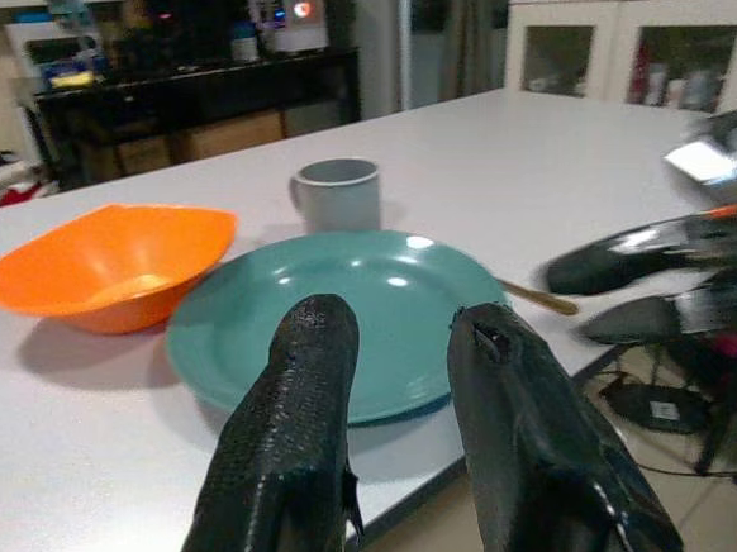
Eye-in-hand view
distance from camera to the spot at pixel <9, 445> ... 0.300 m
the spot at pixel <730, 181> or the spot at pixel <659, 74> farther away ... the spot at pixel <659, 74>
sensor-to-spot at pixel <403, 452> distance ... 0.276 m
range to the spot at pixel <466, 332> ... 0.079 m
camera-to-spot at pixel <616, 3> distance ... 1.283 m
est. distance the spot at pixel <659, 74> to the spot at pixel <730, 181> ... 1.307 m
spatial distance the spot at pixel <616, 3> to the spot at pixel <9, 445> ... 1.495 m
